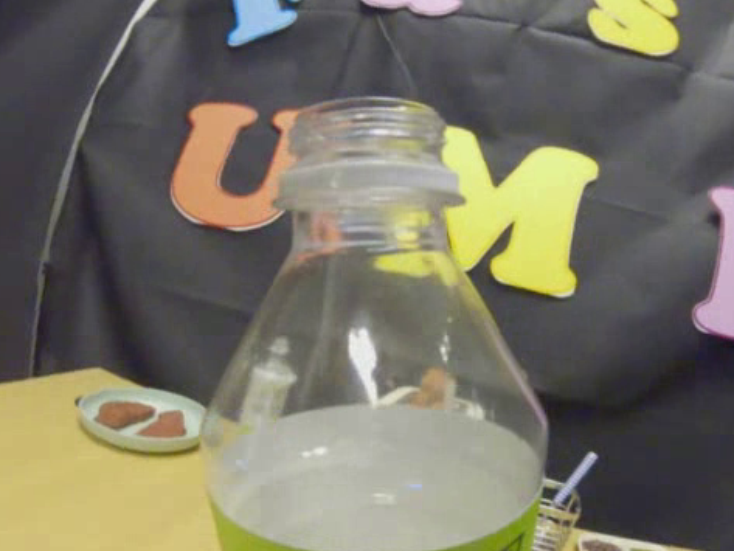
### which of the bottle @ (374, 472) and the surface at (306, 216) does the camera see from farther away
the surface at (306, 216)

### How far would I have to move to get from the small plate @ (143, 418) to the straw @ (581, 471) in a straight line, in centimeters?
62.7 cm

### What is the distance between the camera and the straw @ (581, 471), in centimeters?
53.7 cm

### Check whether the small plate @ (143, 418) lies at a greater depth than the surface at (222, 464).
yes

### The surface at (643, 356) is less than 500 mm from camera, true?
no

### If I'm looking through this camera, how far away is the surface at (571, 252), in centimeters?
75.2 cm

